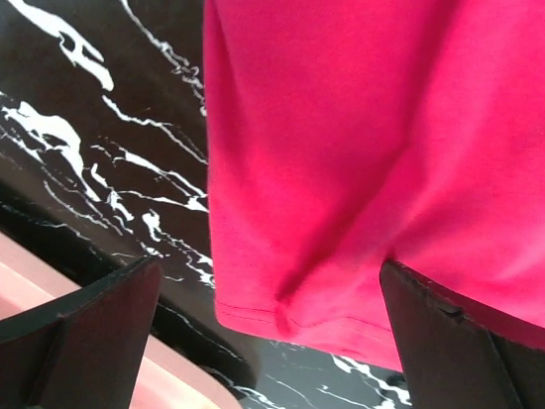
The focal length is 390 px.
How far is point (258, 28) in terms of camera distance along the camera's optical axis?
4.31 inches

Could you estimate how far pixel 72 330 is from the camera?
8.4 centimetres

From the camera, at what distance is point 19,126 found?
18.5 cm

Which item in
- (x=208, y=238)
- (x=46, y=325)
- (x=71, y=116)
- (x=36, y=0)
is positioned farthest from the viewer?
(x=208, y=238)

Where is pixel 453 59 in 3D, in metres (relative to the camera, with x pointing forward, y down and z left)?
(0.098, -0.037, -0.046)

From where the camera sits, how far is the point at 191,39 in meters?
0.127

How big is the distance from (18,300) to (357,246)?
23.8cm

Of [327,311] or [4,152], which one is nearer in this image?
[327,311]

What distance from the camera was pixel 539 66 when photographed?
3.71 inches

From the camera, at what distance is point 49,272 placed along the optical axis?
24.0 cm

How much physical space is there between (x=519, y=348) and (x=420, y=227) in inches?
2.71

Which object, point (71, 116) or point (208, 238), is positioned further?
point (208, 238)

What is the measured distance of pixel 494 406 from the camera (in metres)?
0.073

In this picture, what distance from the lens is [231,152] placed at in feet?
0.461

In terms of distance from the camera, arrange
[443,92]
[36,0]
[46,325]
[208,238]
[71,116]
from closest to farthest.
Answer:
1. [46,325]
2. [443,92]
3. [36,0]
4. [71,116]
5. [208,238]

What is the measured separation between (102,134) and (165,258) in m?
0.081

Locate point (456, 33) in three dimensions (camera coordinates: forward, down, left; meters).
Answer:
(0.094, -0.042, -0.045)

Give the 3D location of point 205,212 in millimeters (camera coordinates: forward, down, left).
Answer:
(182, 4, 31)

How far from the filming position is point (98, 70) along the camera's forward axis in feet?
0.486

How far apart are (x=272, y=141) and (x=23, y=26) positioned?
4.09 inches

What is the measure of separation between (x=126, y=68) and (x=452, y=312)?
0.134 metres

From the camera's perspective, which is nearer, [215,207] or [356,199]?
[356,199]

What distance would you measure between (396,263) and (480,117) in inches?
2.23
